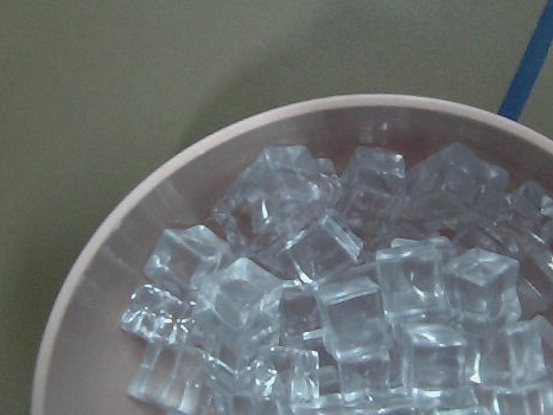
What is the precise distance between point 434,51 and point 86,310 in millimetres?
180

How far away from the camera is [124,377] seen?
0.211 m

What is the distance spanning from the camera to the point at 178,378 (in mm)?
215

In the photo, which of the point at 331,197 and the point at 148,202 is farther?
the point at 331,197

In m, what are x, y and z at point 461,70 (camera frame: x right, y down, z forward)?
(0.084, -0.063, 0.245)

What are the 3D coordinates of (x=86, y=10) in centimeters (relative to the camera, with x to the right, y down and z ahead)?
(-8.5, -8.9, 25.0)

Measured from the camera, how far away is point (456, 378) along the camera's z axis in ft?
0.642

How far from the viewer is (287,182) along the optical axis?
0.621 ft

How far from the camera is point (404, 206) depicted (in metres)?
0.199

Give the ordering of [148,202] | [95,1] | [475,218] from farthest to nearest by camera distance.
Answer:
[95,1], [475,218], [148,202]

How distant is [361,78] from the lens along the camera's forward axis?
0.811 ft

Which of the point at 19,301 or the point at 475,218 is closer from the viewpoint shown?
the point at 475,218

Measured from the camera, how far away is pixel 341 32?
24.5 centimetres

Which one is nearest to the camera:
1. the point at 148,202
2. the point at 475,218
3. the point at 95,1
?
the point at 148,202

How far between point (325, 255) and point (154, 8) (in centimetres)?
13.8

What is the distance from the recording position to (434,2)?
24.2 cm

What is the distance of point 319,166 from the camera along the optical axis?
7.78 inches

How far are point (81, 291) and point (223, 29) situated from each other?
138 millimetres

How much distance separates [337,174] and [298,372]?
7.5 cm

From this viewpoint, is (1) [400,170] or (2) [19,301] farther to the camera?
(2) [19,301]

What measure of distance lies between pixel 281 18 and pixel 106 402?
17.4 cm

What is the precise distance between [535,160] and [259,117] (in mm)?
85

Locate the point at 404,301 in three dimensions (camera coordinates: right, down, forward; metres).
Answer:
(0.046, 0.034, 0.195)
